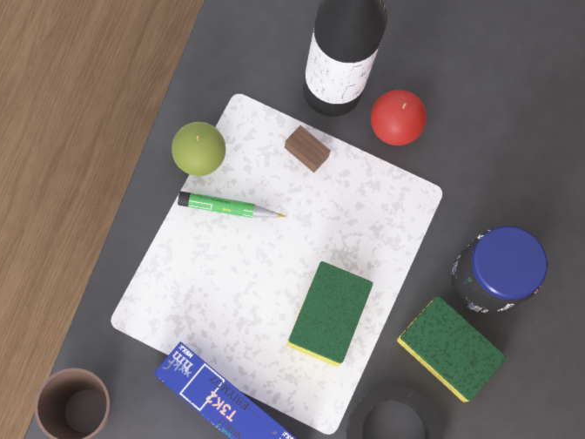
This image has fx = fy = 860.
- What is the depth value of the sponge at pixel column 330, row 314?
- 981 mm
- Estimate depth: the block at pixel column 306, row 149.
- 1050 mm
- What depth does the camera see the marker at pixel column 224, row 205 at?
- 1031 mm
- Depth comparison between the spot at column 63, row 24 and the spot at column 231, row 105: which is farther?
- the spot at column 63, row 24
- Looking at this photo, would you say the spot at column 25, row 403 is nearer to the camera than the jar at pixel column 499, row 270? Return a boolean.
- false
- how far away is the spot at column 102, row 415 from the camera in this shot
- 968 mm
